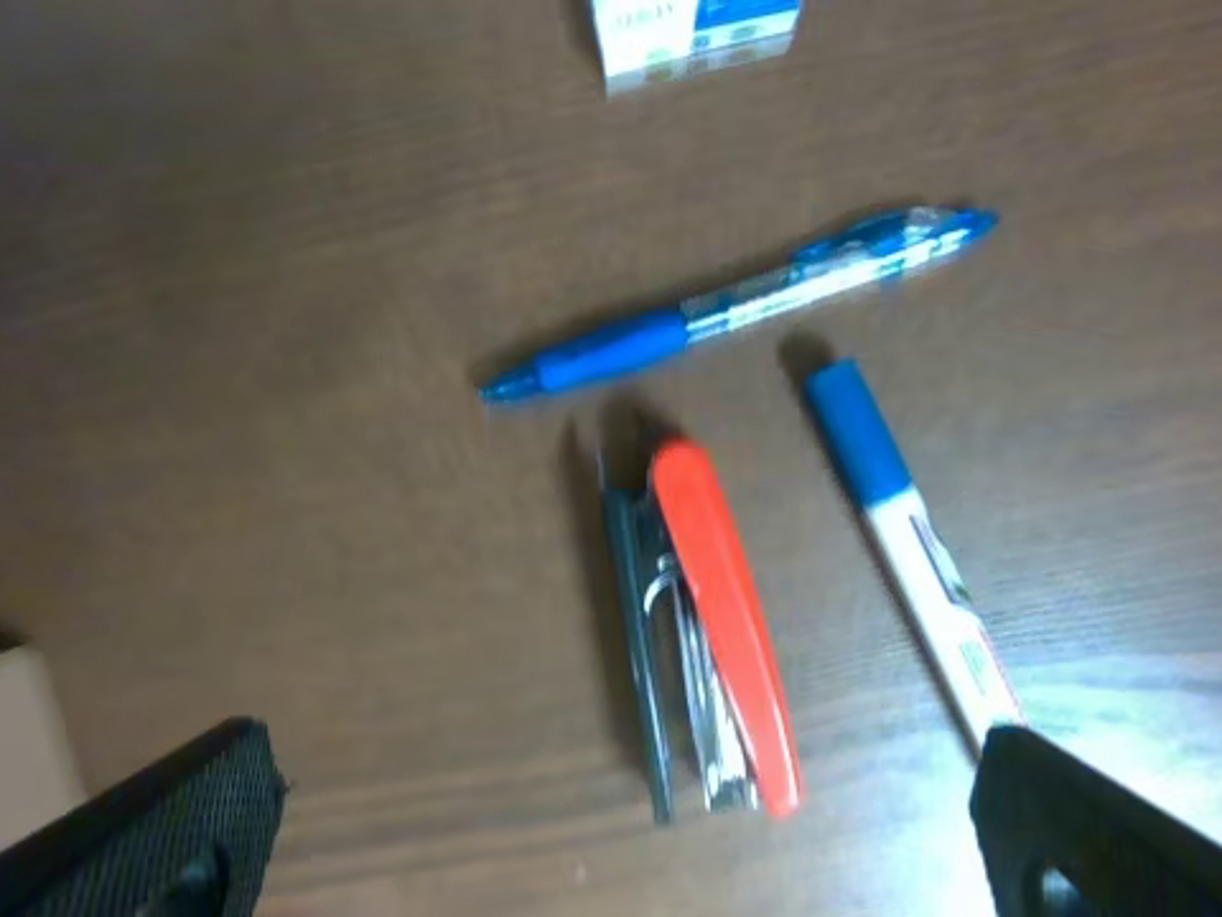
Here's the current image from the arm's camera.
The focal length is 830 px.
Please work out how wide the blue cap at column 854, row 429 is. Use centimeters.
1.6 centimeters
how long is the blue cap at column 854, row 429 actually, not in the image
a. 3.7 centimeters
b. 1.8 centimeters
a
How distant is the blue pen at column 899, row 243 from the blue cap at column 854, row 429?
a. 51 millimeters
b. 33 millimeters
a
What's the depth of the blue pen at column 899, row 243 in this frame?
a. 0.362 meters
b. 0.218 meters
b
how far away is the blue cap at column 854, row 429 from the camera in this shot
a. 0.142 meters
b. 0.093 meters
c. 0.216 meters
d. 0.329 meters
c
